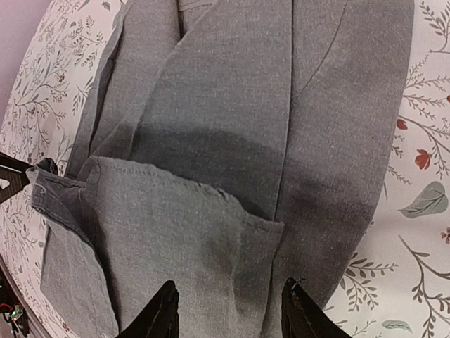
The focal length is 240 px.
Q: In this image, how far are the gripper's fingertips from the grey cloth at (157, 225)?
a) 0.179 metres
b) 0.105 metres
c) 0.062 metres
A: c
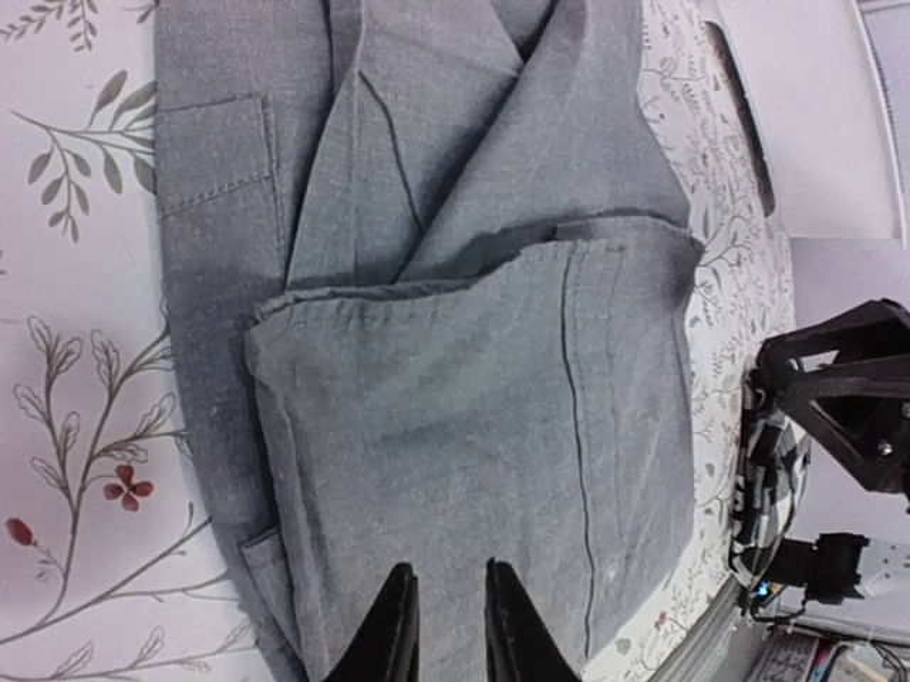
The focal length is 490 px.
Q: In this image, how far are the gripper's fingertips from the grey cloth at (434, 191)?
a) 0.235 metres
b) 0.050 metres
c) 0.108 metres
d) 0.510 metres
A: c
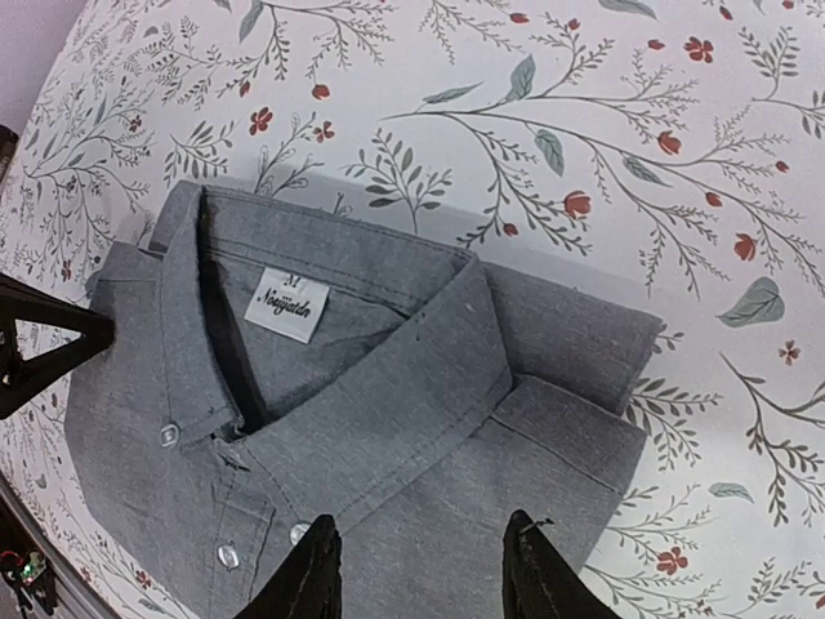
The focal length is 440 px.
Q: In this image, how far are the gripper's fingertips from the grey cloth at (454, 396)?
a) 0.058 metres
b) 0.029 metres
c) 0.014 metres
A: a
